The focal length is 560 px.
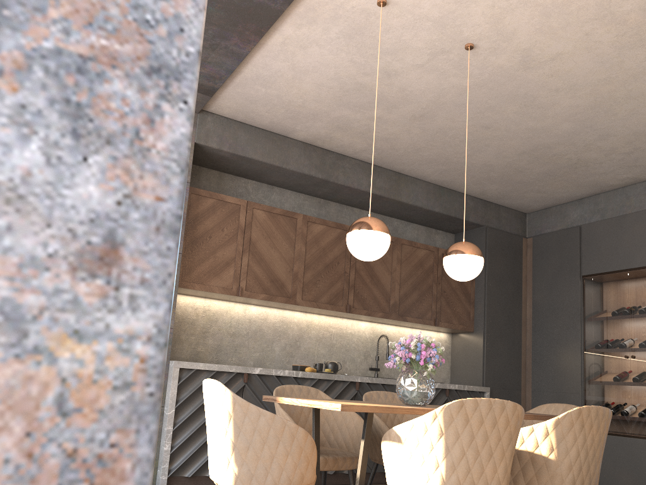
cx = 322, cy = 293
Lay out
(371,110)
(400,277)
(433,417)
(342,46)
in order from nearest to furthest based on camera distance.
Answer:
(433,417) → (342,46) → (371,110) → (400,277)

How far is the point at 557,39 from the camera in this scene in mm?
3458

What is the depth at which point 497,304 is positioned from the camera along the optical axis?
6.24 meters

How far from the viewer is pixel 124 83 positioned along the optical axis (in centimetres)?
18

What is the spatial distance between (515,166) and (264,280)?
8.71 ft

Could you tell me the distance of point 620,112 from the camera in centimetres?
427

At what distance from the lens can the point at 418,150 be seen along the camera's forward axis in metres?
5.18

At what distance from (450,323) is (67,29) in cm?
608

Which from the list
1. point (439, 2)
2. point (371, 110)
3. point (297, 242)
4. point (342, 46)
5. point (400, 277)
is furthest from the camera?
point (400, 277)

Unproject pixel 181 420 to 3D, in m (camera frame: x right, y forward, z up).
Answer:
(-1.07, 4.21, -0.96)

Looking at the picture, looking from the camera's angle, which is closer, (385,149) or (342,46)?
(342,46)

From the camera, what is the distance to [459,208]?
6.12 metres

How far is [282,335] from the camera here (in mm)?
5381

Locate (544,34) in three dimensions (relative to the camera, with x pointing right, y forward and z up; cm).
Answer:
(136, 342, 159)

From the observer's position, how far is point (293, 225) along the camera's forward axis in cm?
517

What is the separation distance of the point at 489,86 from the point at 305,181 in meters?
1.93

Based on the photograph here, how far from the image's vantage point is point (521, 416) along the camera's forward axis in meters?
2.23

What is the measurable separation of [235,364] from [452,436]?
3250mm

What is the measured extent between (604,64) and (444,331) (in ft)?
11.1

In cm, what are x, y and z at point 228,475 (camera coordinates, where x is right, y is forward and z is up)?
(-39, 229, -75)

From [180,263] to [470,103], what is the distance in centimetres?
258

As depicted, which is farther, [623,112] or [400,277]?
[400,277]

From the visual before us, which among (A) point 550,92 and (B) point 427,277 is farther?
(B) point 427,277
